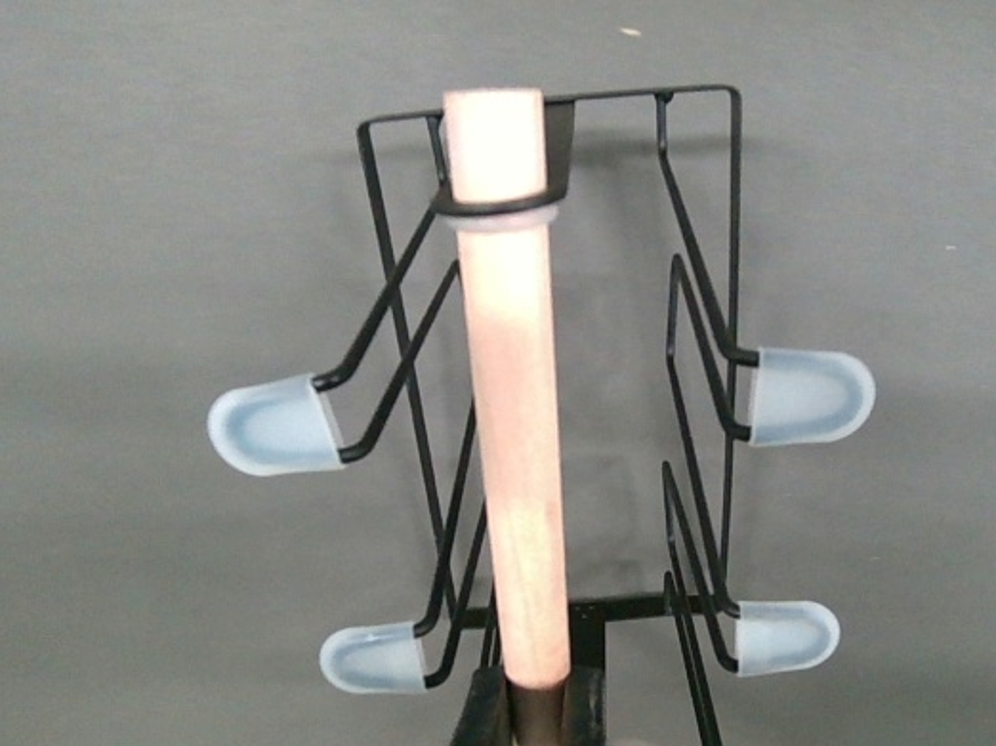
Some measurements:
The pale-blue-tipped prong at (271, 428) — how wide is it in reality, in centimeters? 2.1 cm.
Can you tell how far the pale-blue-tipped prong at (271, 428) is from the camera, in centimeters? 12.5 cm.
